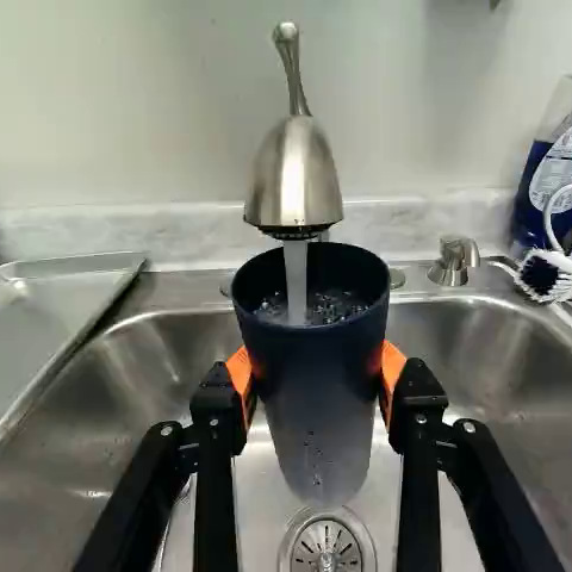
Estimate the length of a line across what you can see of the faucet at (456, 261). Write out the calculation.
Actual size: about 6.5 cm
Edges: (448, 284), (465, 237)
Size in the image = sqrt((465 - 448)^2 + (284 - 237)^2) = 50 px
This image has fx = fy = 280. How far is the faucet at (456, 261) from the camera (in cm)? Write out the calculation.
Distance from the camera = focal length * actual size / size in the image = 280 * 6.5 / 50 = 36.4 cm
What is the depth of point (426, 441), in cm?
11.3
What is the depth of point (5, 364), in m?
0.307
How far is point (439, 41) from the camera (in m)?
0.342
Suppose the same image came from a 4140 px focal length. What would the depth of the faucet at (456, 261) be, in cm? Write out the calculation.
Distance from the camera = focal length * actual size / size in the image = 4140 * 6.5 / 50 = 538.2 cm
